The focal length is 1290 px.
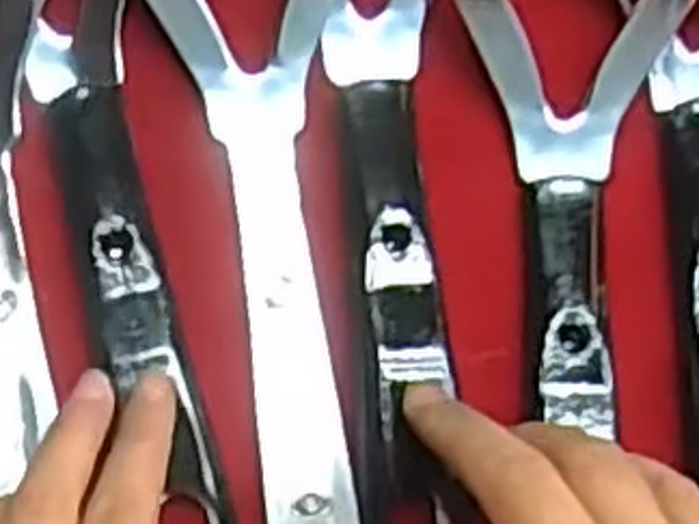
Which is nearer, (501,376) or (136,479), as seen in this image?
(136,479)

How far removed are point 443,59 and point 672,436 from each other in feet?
0.420

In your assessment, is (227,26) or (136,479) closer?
(136,479)

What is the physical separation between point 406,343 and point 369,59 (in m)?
0.087

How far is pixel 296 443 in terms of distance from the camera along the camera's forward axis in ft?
1.198

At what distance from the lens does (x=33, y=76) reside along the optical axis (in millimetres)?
375

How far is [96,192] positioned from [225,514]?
10.0 cm

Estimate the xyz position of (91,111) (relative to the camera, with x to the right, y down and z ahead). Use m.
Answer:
(-0.074, -0.044, 0.375)

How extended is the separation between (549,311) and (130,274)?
0.398 feet

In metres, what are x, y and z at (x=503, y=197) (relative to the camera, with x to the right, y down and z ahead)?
(0.045, -0.018, 0.395)

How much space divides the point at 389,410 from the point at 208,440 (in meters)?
0.051

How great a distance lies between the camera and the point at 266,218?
38.2cm

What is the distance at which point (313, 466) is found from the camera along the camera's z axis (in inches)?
14.32

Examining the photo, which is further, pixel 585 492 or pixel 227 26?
pixel 227 26

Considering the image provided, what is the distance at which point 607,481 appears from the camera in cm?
31.1

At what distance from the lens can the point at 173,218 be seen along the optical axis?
1.234 ft

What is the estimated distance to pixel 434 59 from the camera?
394 mm

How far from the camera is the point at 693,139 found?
40.6cm

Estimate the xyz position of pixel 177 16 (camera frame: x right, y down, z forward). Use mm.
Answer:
(-50, -71, 381)

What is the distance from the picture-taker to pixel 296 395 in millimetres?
369

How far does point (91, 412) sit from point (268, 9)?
0.435 feet
